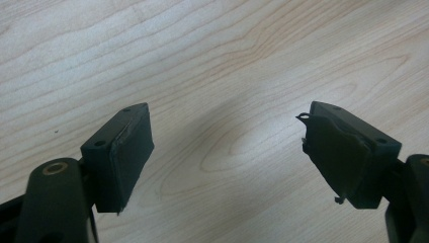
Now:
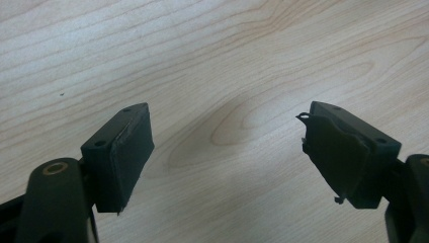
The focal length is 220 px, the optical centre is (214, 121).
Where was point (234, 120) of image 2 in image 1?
[222, 147]
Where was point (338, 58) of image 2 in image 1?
[322, 81]
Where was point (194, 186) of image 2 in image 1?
[186, 212]
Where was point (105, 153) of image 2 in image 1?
on the gripper
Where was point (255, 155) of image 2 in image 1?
[244, 179]
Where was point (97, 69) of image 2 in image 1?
[89, 105]
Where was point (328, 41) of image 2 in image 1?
[311, 65]
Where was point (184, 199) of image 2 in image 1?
[177, 226]
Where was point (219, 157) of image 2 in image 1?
[209, 183]
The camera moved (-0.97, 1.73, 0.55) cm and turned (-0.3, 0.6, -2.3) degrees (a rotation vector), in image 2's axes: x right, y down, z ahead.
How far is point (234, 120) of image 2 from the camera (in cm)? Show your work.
Match in image 1: (222, 147)
Lens distortion: small
Without the rotation = (222, 147) rotated by (0.3, -0.6, 2.3) degrees = (219, 146)
Shift in y = 146 - 120 = 26 px
Pixels from centre = 146 - 121 = 25 px
Depth = (focal length * move down - pixels from centre * move ahead) / shift = (220 * 1.73 - 25 * 0.55) / 26 = (380.6 - 13.75) / 26 = 366.85 / 26 = 14.1 cm
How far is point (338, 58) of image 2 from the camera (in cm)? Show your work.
Match in image 1: (322, 81)
Lens distortion: small
Without the rotation = (322, 81) rotated by (0.3, -0.6, 2.3) degrees = (321, 84)
Shift in y = 84 - 58 = 26 px
Pixels from centre = 84 - 121 = -37 px
Depth = (focal length * move down - pixels from centre * move ahead) / shift = (220 * 1.73 - (-37) * 0.55) / 26 = (380.6 - (-20.35)) / 26 = 400.95 / 26 = 15.4 cm
